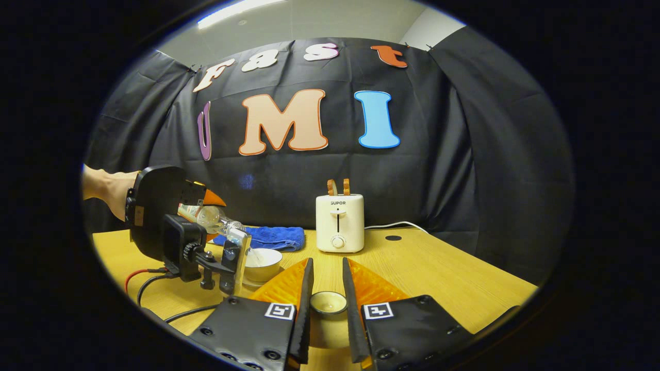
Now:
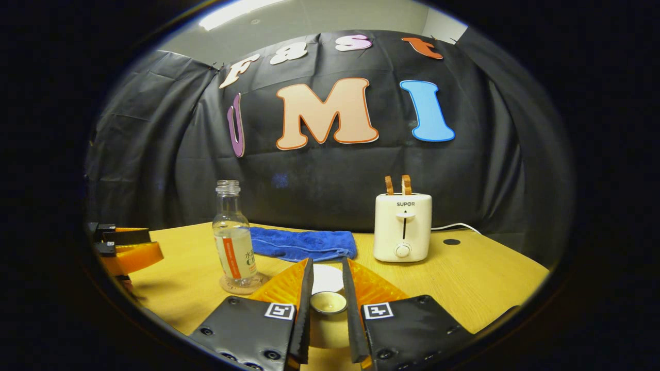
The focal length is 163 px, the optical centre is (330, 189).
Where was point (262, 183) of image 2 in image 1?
[226, 185]
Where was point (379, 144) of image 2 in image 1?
[328, 151]
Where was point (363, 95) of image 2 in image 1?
[318, 105]
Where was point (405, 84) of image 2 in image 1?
[359, 94]
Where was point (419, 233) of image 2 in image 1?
[352, 228]
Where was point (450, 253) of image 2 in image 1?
[388, 247]
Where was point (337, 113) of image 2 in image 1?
[293, 123]
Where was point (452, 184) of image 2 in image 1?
[395, 186]
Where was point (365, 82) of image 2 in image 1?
[321, 93]
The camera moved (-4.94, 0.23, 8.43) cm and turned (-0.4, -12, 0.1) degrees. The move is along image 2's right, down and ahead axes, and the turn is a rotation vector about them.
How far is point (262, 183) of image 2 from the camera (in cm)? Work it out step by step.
Match in image 1: (226, 185)
Lens distortion: too large to triangulate
Estimated depth ≈ 66.0 cm
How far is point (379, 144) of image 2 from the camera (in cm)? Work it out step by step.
Match in image 1: (328, 151)
Lens distortion: too large to triangulate
Estimated depth ≈ 52.7 cm
